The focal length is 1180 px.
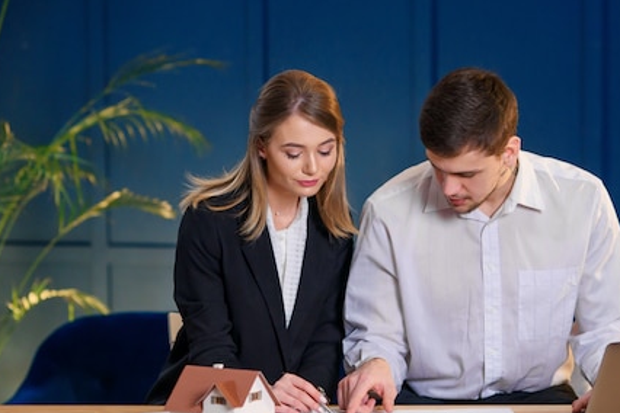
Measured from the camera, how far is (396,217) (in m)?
2.97

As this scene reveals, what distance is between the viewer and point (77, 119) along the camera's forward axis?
490 cm

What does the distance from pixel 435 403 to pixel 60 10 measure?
2.66 meters

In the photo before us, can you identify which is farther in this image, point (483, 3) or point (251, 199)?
point (483, 3)

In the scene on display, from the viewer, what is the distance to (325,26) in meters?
4.75

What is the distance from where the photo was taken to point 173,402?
2.16 meters

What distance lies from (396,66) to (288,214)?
1874 millimetres

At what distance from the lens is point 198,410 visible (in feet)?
6.99

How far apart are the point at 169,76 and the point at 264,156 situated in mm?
2034

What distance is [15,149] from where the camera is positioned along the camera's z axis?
168 inches

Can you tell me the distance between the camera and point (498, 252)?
2.90m

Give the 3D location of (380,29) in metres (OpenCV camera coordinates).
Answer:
(0.28, -0.70, 4.73)

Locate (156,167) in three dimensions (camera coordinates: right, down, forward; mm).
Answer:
(-627, -157, 4872)

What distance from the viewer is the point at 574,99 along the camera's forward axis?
183 inches

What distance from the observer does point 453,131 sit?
2.60 m

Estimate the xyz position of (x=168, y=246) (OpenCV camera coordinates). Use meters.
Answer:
(-0.58, 0.16, 4.89)

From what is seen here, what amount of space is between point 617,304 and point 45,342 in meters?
1.74

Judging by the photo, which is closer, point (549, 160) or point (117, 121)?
point (549, 160)

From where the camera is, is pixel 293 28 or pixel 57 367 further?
pixel 293 28

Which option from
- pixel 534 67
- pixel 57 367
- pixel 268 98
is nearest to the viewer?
pixel 268 98

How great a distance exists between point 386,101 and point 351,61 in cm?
21

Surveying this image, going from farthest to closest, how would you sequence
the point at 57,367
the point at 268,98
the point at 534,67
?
1. the point at 534,67
2. the point at 57,367
3. the point at 268,98

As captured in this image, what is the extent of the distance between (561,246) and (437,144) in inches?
19.4
